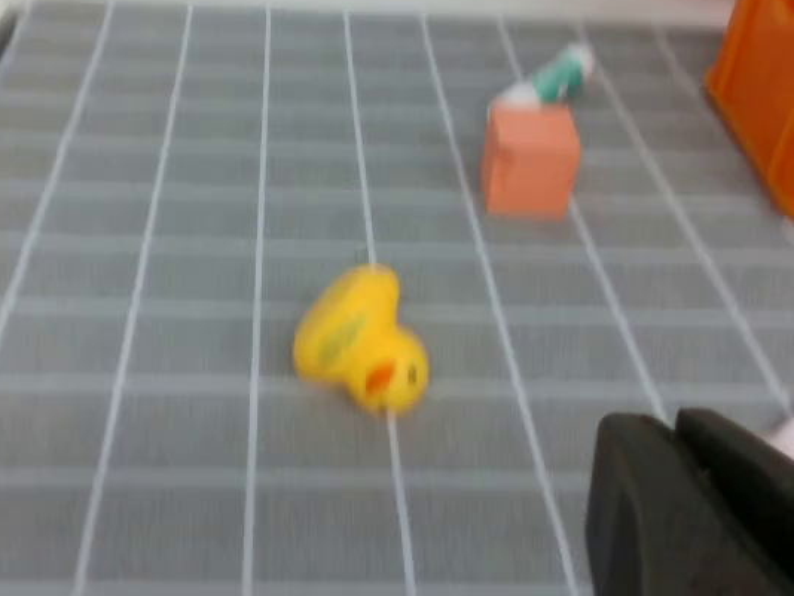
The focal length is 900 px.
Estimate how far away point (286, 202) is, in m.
0.42
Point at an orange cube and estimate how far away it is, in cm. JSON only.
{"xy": [530, 159], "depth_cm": 40.0}
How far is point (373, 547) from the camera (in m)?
0.28
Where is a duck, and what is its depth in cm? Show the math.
Position in the image: (362, 339)
Endpoints: (331, 285), (380, 411)
Size in pixels = √((380 - 331)² + (411 - 285)²) = 135 px
True size ≈ 4.8 cm
Depth = focal length × true size / size in pixels = 900 × 4.8 / 135 = 32.0 cm
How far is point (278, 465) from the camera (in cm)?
30.5
